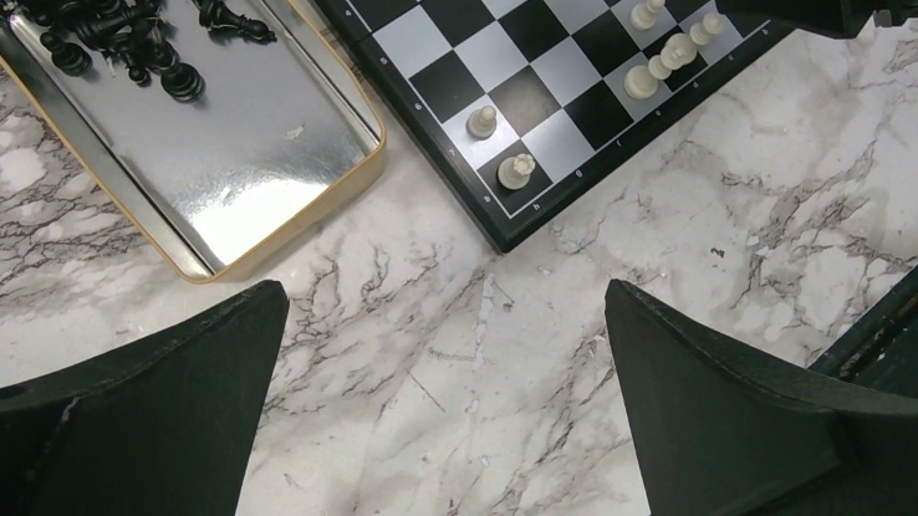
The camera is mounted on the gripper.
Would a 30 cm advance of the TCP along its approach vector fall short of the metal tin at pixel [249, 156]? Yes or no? no
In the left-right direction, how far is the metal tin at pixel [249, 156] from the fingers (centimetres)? left: 11.2 cm
